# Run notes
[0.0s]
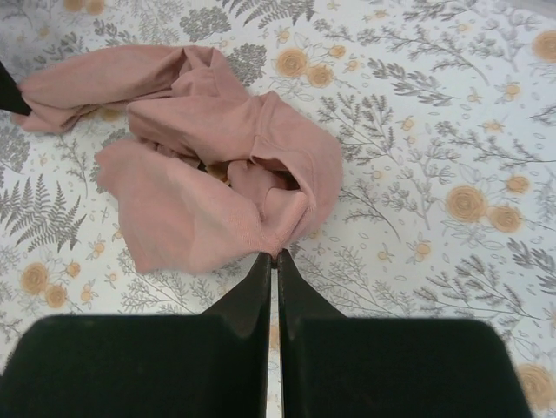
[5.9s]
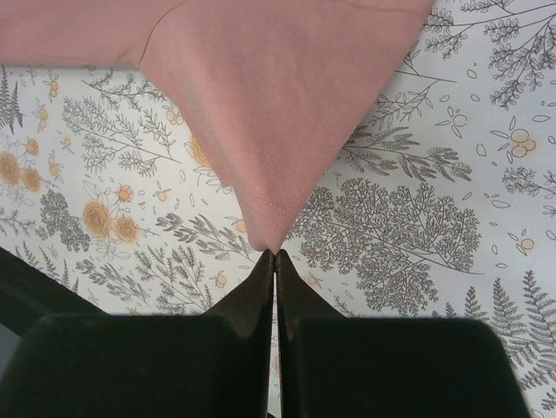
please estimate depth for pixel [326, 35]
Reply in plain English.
Approximately 0.237 m.
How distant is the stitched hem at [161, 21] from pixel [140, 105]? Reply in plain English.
About 0.078 m.
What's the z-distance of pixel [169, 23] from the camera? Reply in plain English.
It's about 0.271 m away.
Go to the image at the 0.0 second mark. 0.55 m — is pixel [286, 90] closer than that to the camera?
Yes
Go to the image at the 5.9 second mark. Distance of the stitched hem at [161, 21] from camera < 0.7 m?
Yes
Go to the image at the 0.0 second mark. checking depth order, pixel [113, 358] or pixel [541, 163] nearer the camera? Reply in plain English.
Pixel [113, 358].
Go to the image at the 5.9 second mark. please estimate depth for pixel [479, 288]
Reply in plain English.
The depth is 0.244 m.
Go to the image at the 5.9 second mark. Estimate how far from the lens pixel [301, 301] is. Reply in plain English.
Estimated at 0.088 m.
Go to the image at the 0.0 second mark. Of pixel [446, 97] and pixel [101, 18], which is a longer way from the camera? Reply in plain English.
Pixel [101, 18] is the more distant one.
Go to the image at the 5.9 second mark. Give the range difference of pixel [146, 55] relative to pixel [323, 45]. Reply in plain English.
Pixel [146, 55] sits 0.054 m further back.
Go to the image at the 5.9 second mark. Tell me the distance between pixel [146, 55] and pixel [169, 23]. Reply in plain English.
Around 0.038 m, point to point.
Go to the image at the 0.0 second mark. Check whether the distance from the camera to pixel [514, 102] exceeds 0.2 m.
Yes
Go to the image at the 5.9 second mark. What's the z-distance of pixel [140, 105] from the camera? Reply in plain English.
I'd estimate 0.318 m.
